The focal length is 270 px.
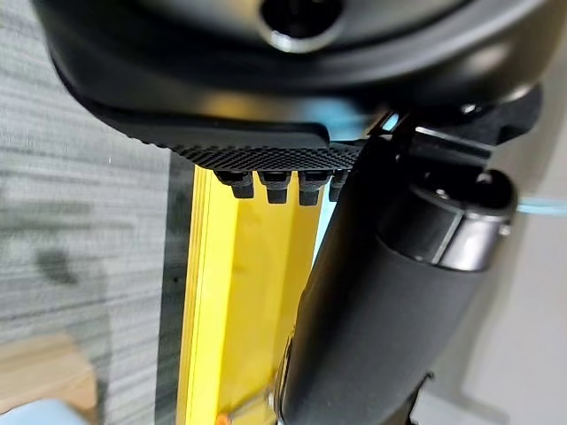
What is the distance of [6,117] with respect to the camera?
16.43 inches

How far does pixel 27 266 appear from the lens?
0.474 m

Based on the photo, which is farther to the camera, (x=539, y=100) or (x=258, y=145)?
(x=258, y=145)

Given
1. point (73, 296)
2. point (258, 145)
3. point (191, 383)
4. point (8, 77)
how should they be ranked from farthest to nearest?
point (191, 383) > point (73, 296) > point (8, 77) > point (258, 145)

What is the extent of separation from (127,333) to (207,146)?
2.363ft

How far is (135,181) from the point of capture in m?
0.576

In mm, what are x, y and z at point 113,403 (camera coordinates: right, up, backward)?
(-439, -430, -640)

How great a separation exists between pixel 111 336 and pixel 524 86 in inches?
30.40

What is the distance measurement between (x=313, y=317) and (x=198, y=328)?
60.2 cm

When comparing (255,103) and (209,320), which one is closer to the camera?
(255,103)

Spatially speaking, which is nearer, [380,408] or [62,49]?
[62,49]

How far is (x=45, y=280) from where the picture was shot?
0.496m

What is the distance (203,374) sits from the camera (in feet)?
2.076

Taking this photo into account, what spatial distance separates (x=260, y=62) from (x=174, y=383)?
91.5 centimetres

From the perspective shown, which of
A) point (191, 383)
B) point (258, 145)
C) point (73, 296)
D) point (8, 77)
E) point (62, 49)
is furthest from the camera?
point (191, 383)

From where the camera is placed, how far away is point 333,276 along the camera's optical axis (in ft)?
0.223

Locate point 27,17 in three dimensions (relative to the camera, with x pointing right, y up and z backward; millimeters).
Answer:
(-431, 332, -409)

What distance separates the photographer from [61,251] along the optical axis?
0.505 m

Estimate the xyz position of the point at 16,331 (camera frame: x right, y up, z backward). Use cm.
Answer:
(-50.9, -19.5, -47.6)

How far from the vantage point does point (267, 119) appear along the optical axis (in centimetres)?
6.1

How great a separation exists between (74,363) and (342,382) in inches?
22.72

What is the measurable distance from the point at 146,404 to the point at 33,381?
0.381m

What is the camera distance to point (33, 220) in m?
0.466
